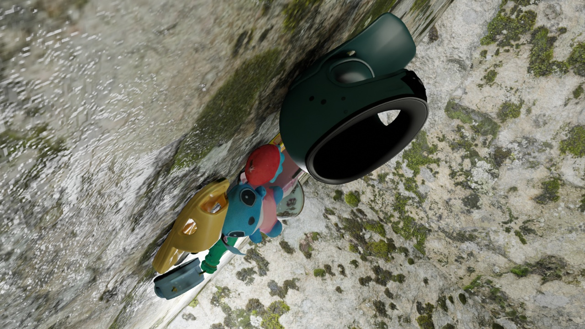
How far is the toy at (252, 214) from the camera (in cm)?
98.5
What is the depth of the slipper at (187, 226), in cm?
79.6
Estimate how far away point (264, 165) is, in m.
0.863
